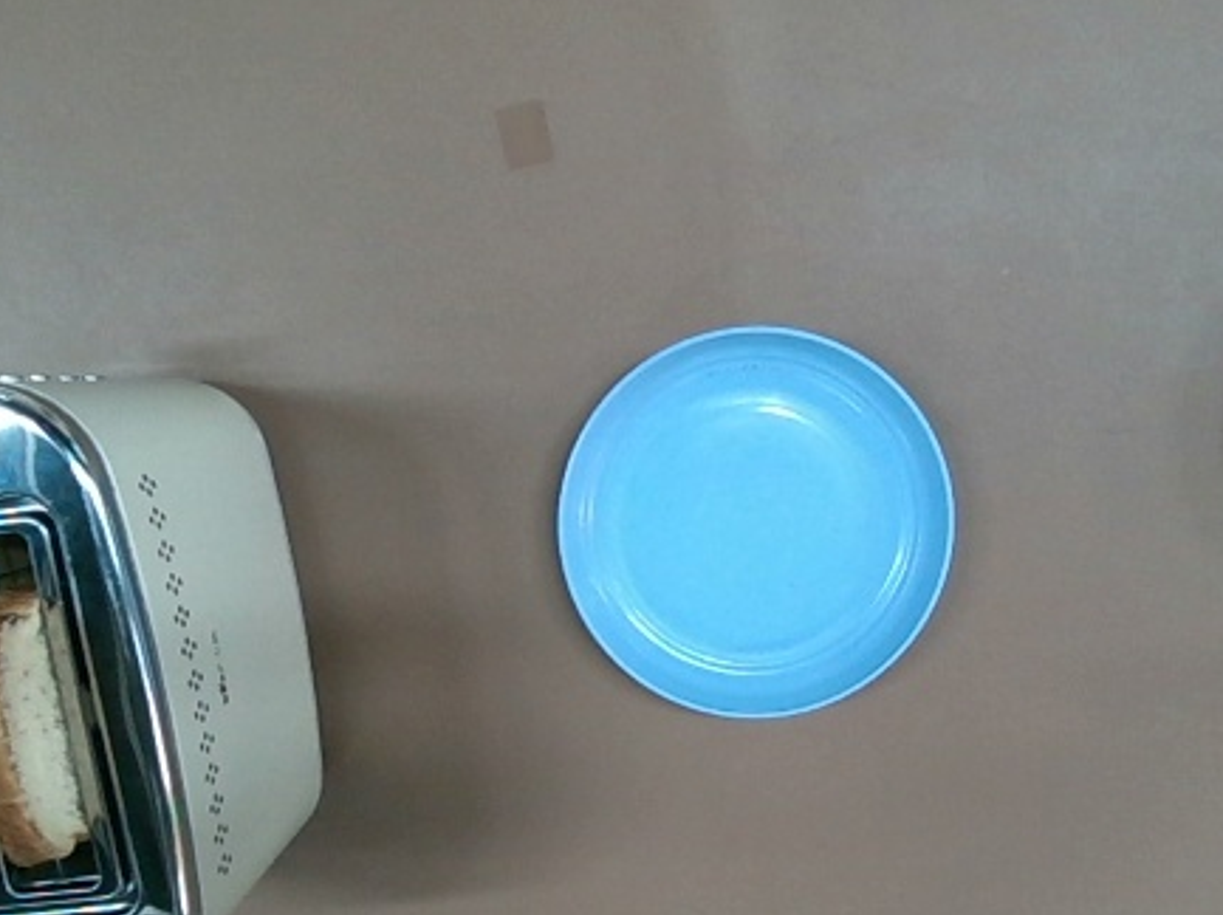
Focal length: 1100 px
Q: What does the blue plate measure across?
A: 19.9 centimeters.
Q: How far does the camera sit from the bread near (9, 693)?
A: 37.6 centimeters.
